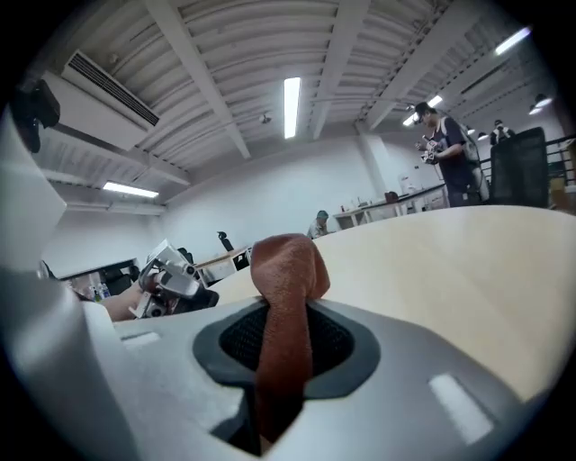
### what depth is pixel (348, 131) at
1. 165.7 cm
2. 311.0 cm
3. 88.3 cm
2

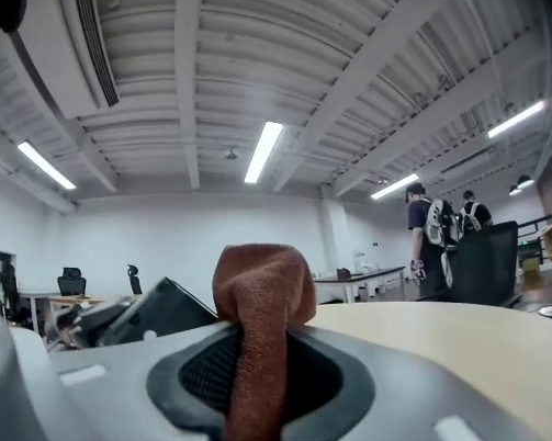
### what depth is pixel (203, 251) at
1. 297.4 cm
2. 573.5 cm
1

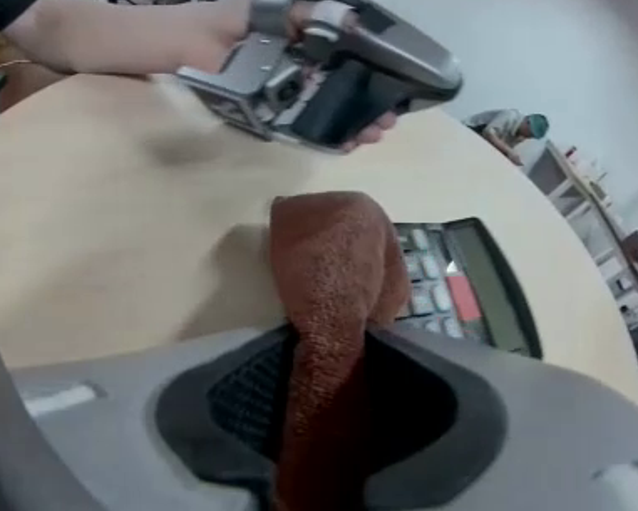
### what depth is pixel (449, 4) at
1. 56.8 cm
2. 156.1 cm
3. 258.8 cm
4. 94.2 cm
2

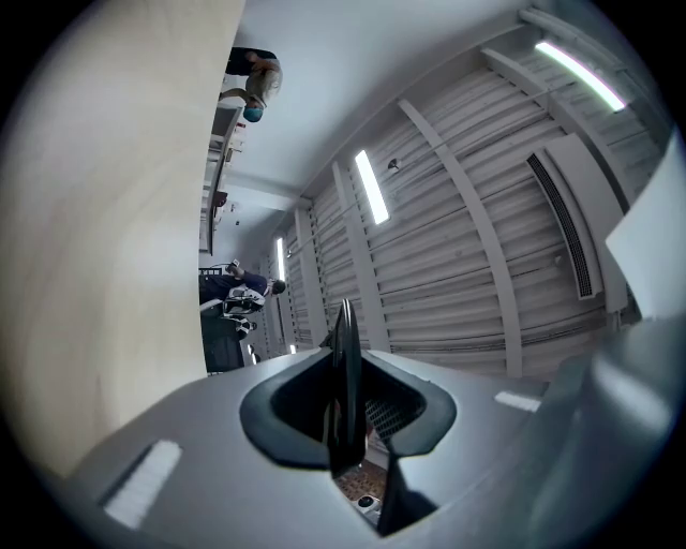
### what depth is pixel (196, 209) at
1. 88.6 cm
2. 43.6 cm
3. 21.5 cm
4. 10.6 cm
2

